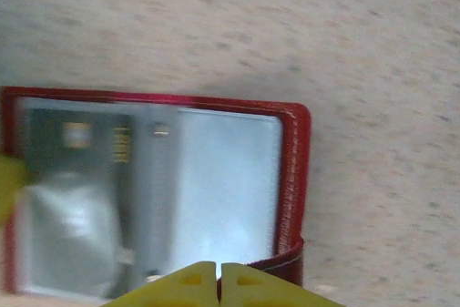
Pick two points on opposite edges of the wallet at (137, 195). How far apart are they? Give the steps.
Physical size ≈ 13.1 cm
Endpoints: (23, 191), (304, 201)
Size in pixels = √((304 − 23)² + (201 − 191)²) = 281 px
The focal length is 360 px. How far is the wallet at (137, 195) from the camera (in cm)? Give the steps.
Distance = focal length × physical size / size in pixels = 360 × 13.1 / 281 = 16.8 cm
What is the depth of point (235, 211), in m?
0.158
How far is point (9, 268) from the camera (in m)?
0.185
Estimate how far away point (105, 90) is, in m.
0.164
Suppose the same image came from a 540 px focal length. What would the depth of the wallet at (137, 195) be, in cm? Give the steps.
Distance = focal length × physical size / size in pixels = 540 × 13.1 / 281 = 25.2 cm
